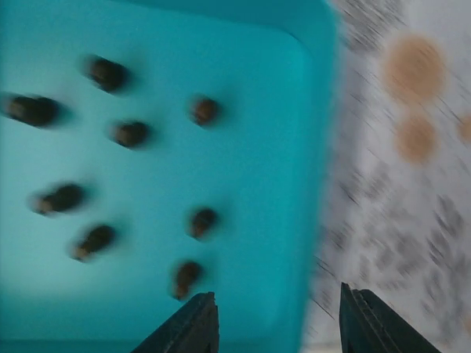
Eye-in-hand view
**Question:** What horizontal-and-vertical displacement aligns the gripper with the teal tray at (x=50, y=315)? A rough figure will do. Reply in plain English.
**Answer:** Adjust 0.13 m left and 0.07 m down.

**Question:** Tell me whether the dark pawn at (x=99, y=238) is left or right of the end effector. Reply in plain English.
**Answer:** The answer is left.

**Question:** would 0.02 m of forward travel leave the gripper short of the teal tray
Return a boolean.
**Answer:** true

